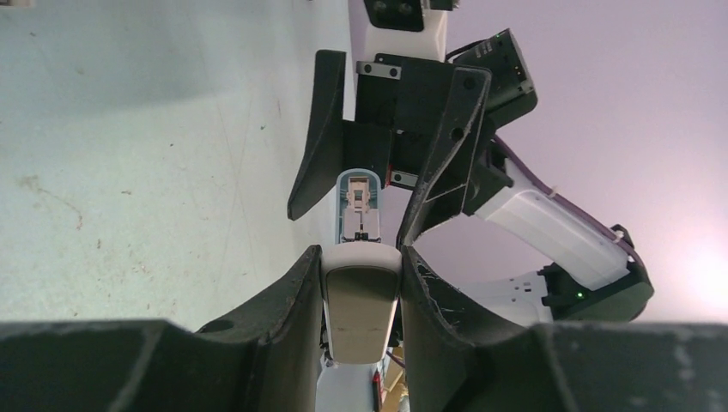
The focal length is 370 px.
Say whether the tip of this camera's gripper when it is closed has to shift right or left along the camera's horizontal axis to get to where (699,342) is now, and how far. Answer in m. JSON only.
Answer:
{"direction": "right", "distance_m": 0.031}

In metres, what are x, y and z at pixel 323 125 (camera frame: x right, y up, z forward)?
(-0.029, 0.055, 0.251)

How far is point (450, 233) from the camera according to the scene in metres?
0.856

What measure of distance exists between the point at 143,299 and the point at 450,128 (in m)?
0.242

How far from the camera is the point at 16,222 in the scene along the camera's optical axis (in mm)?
184

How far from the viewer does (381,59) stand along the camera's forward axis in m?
0.266

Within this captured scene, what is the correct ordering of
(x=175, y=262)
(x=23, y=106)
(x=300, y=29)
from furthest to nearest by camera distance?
(x=300, y=29)
(x=175, y=262)
(x=23, y=106)

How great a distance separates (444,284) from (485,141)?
26.1cm

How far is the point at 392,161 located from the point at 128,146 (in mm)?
185

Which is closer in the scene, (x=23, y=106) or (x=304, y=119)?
(x=23, y=106)

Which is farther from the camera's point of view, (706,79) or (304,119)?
(706,79)

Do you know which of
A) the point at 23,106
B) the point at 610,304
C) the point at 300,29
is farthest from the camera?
the point at 300,29

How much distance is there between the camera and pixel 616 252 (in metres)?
0.401

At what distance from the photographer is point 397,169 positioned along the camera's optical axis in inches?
11.58

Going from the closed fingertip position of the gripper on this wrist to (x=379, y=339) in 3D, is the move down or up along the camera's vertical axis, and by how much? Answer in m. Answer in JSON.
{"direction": "down", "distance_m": 0.038}

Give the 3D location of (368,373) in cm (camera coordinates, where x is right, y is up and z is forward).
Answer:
(0.7, -43.1, 95.0)

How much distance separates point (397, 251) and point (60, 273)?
0.657 ft

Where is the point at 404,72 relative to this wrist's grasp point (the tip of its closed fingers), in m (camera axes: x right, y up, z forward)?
(0.028, 0.111, 0.105)

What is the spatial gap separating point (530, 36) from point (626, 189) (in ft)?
1.167

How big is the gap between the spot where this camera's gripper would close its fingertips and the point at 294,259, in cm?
37.0

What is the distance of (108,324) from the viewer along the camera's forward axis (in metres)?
0.034

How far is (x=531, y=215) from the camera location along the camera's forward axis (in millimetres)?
386

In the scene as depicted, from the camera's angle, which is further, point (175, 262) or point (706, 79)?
point (706, 79)

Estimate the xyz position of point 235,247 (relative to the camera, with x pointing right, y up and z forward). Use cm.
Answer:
(-13.0, -4.0, 36.7)

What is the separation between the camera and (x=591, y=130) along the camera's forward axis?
699 mm

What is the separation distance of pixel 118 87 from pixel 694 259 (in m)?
0.993

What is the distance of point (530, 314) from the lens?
0.474 m
